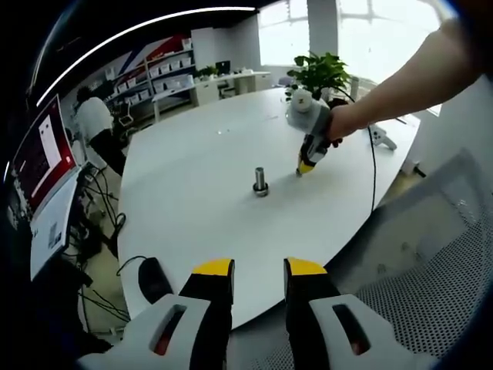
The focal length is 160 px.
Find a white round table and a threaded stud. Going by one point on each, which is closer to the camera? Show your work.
White round table: at (192, 193), depth: about 39.9 cm
Threaded stud: at (260, 181), depth: about 35.2 cm
Comparison: 35.2 < 39.9
Closer: threaded stud
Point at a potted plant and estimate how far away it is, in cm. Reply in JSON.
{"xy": [320, 73], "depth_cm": 74.8}
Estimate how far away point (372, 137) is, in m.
0.516
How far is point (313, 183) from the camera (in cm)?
39.2
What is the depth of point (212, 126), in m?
0.701
